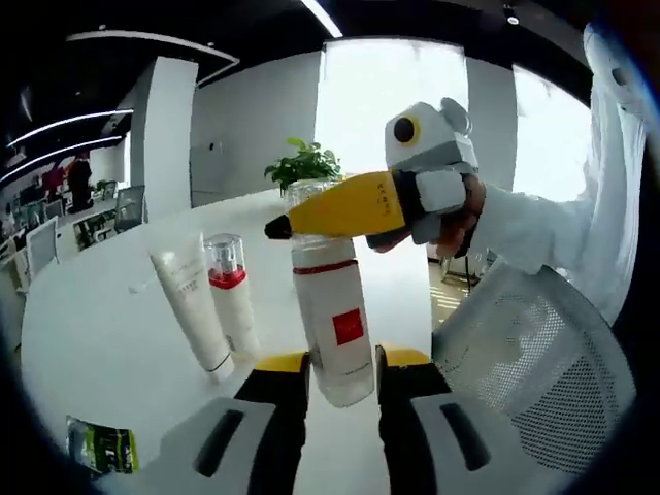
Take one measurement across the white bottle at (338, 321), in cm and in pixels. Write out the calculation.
Real span ≈ 2.8 cm
Opposite edges: (304, 327), (365, 317)
Span in the image = √((365 - 304)² + (327 - 317)²) = 62 px
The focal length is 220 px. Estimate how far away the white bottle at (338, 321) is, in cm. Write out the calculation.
Depth = focal length · real span / span in the image = 220 · 2.8 / 62 = 9.9 cm
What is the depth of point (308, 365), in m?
0.10
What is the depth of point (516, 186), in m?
1.78
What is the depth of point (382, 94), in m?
2.01
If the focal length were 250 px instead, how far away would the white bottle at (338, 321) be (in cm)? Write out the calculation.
Depth = focal length · real span / span in the image = 250 · 2.8 / 62 = 11.3 cm
